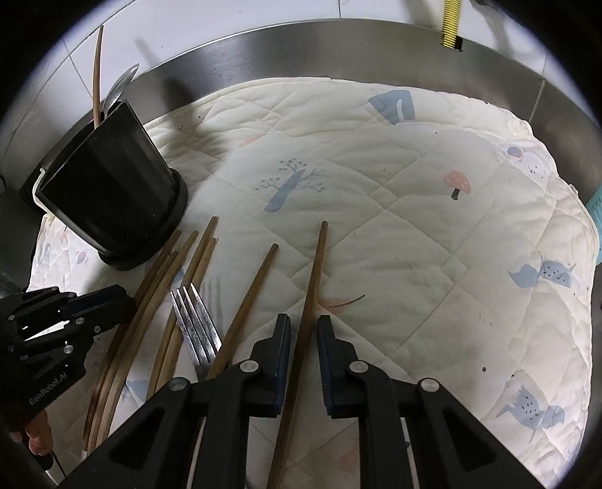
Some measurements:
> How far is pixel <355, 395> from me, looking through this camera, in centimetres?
6.2 cm, roughly.
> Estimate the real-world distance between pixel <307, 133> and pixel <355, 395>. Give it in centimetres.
21.5 cm or so.
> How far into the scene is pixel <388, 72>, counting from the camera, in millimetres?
It's about 190 mm away.
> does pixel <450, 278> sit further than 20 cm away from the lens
no
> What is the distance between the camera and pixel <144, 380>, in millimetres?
About 113 mm.
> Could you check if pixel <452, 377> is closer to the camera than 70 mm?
no
